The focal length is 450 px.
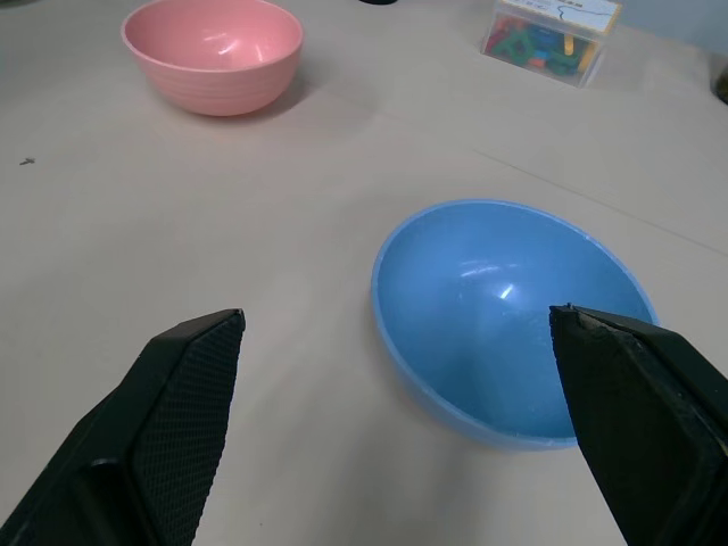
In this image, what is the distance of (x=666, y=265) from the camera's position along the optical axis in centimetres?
31.2

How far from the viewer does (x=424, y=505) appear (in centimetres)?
19.3

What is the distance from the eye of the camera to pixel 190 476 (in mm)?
71

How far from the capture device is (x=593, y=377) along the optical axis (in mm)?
82

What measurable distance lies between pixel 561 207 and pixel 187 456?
0.34m

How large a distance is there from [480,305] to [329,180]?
14.5cm

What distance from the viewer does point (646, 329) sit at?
0.08 metres

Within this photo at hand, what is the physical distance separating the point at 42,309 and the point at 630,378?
10.64 inches

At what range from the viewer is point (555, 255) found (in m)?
0.25

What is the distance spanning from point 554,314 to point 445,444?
0.13 metres

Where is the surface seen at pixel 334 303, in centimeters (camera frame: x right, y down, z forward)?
(-1.3, 1.8, 25.7)

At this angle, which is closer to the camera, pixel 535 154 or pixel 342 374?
pixel 342 374

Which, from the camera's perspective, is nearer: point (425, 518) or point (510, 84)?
point (425, 518)

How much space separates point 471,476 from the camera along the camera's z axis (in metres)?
0.20

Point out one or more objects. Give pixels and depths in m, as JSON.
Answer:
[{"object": "blue bowl", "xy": [519, 319], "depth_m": 0.255}]

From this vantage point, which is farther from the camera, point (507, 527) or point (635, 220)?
point (635, 220)

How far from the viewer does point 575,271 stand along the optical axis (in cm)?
24.8

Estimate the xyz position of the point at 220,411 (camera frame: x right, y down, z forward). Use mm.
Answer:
(-27, 27, 86)
